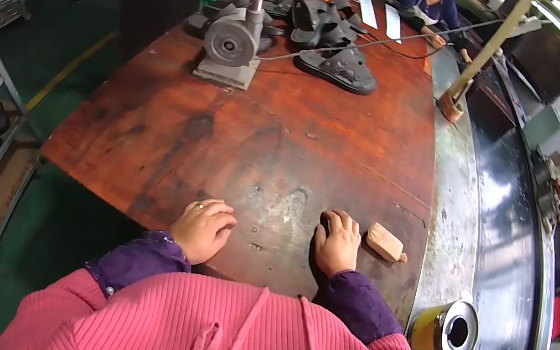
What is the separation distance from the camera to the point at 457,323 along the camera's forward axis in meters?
0.444

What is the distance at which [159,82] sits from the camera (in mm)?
623

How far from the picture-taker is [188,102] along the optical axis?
619 millimetres

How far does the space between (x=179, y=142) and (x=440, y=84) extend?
1107 mm

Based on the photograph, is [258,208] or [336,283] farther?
[258,208]

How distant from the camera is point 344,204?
619 millimetres

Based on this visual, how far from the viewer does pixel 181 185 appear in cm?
52.6

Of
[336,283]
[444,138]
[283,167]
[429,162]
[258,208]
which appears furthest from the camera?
[444,138]

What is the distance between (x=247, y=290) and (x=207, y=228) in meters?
0.162

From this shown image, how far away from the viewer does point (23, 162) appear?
86.5 cm

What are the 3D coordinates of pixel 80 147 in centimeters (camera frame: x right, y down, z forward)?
(-40.8, -6.2, 47.9)

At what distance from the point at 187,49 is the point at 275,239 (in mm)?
564

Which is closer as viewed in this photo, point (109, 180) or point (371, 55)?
point (109, 180)

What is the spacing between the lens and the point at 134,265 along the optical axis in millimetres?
342

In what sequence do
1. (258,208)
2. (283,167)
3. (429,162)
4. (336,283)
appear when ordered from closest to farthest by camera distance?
(336,283), (258,208), (283,167), (429,162)

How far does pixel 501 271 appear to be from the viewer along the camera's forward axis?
0.740 metres

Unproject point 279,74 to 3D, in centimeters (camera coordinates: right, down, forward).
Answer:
(0.3, -27.8, 75.4)

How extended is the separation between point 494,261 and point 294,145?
2.677ft

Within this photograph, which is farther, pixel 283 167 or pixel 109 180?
pixel 283 167

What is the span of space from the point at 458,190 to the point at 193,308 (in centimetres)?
85.2

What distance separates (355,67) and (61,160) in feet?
2.647

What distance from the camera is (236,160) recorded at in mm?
588

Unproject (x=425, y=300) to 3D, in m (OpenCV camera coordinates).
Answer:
(0.356, 0.290, 0.565)
